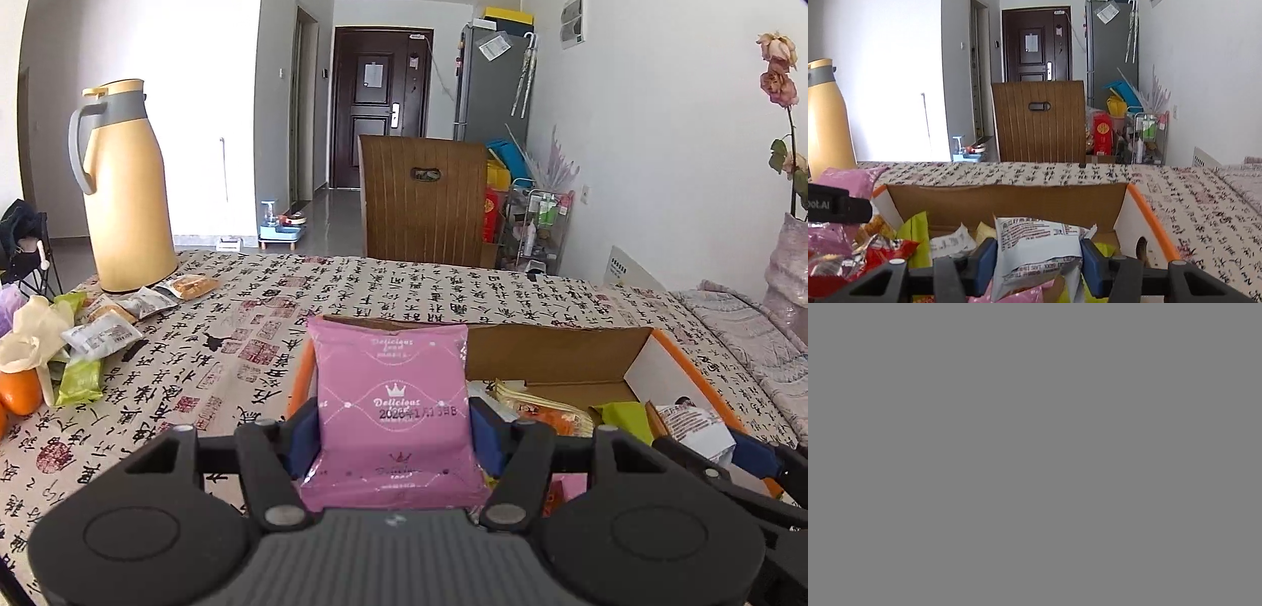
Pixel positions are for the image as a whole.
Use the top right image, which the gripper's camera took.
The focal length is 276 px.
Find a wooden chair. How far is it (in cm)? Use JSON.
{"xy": [1039, 122], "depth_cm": 110.1}
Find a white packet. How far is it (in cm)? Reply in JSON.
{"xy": [1037, 254], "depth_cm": 12.7}
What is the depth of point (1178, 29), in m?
1.393
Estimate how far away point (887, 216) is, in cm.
32.2
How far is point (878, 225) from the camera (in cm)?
26.5
